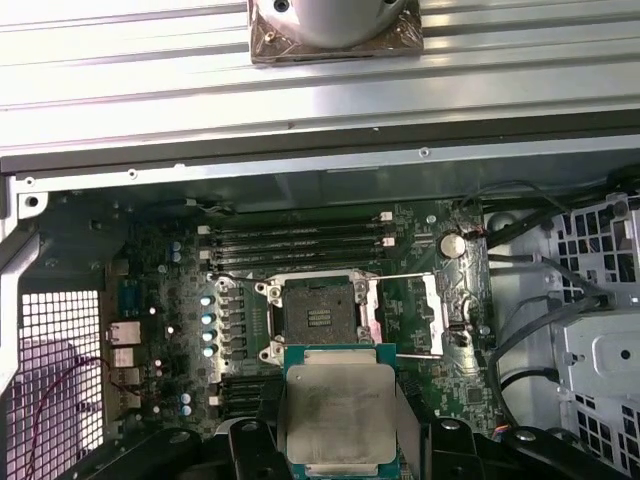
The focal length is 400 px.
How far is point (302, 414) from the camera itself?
0.16 meters

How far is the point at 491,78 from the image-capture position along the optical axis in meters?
0.36

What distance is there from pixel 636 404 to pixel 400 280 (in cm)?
17.5

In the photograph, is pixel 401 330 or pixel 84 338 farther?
pixel 401 330

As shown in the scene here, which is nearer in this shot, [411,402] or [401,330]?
[411,402]

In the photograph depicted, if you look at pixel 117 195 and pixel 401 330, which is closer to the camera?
pixel 117 195

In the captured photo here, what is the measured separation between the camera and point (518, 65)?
1.188ft

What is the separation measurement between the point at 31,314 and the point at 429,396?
0.29 metres

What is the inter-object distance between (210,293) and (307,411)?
0.19 meters

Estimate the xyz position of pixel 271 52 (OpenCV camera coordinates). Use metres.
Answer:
(-0.042, -0.176, 0.362)

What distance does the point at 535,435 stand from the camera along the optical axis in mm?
105

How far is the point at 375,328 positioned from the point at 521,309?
13.1 centimetres

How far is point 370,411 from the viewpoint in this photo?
6.14 inches

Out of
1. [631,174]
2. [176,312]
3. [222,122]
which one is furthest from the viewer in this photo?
[222,122]

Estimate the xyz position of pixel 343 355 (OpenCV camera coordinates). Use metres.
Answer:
(0.011, 0.046, 0.163)

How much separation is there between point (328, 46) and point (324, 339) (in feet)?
0.85

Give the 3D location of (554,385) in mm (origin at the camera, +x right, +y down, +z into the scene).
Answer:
(201, 119, 332)

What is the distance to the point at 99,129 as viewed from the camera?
0.36 metres

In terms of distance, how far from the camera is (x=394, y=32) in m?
0.36

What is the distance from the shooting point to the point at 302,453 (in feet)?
0.51

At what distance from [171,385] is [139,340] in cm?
5.1

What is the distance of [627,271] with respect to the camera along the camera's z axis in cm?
25.9

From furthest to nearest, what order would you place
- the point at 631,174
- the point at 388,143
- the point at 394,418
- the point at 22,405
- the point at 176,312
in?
1. the point at 176,312
2. the point at 631,174
3. the point at 22,405
4. the point at 388,143
5. the point at 394,418
